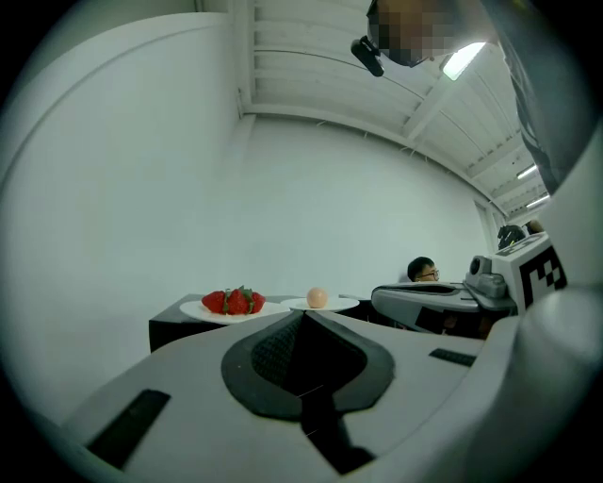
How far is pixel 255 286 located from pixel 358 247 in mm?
772

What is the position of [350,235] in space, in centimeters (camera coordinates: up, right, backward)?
(4.5, 35.6, -104.1)

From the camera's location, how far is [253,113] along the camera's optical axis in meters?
1.173

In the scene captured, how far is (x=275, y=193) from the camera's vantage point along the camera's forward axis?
3.355 ft

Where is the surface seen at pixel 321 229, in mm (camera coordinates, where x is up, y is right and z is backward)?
(84, 137, -1013)

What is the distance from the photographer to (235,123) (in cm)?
101.7

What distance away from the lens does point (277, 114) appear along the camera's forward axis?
1232 mm

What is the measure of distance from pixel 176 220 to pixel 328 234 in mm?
914

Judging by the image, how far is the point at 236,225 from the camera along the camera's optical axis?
0.907 meters

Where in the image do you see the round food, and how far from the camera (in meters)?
(317, 297), 0.247 meters

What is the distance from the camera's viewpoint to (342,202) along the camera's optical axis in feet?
3.614

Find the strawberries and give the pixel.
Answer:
(234, 301)

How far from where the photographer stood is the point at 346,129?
138.6cm

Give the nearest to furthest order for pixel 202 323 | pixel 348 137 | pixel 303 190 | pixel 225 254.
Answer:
pixel 202 323 < pixel 225 254 < pixel 303 190 < pixel 348 137

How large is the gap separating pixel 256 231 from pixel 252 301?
794 millimetres

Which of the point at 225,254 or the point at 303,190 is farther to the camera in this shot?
the point at 303,190

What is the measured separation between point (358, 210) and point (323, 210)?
304 mm

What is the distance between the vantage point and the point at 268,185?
3.383 ft

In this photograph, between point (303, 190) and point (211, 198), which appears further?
point (303, 190)
